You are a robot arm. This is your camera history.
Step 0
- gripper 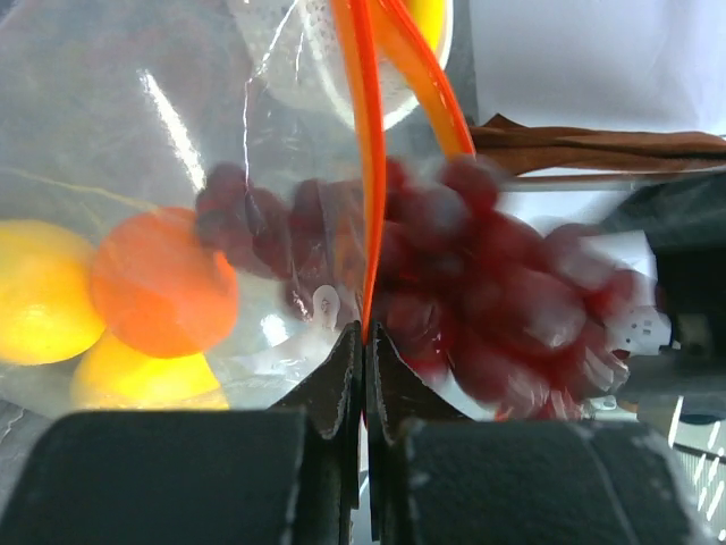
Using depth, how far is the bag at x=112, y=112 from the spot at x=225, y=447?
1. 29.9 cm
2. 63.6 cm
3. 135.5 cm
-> 1. 29.9 cm
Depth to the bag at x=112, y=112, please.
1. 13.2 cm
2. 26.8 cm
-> 2. 26.8 cm
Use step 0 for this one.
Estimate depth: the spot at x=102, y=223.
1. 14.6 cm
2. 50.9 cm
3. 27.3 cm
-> 3. 27.3 cm
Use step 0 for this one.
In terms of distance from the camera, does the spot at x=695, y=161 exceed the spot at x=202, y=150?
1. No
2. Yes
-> 2. Yes
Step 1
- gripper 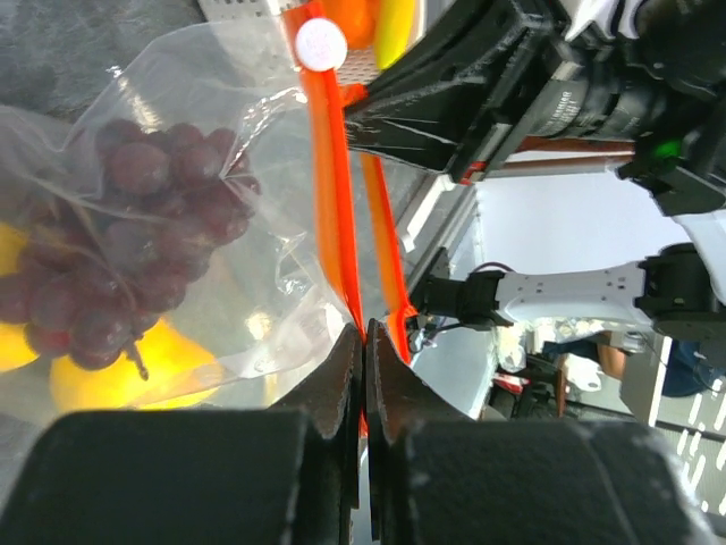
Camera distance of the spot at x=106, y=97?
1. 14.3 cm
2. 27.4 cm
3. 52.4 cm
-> 2. 27.4 cm
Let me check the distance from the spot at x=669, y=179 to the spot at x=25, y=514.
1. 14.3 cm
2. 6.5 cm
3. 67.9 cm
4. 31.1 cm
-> 4. 31.1 cm
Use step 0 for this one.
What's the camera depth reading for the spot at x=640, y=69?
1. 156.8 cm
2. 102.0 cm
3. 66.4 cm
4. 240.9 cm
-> 3. 66.4 cm
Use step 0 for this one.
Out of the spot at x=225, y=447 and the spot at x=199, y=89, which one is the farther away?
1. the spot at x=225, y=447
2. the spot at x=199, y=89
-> 2. the spot at x=199, y=89
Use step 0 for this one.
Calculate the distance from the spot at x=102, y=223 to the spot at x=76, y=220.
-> 1.5 cm
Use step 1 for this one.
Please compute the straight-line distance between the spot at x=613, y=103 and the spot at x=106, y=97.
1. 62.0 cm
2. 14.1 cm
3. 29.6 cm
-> 3. 29.6 cm
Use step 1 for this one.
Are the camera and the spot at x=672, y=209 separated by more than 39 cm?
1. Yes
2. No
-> 2. No
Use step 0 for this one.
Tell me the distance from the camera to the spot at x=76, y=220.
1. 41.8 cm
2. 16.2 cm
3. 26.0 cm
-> 3. 26.0 cm
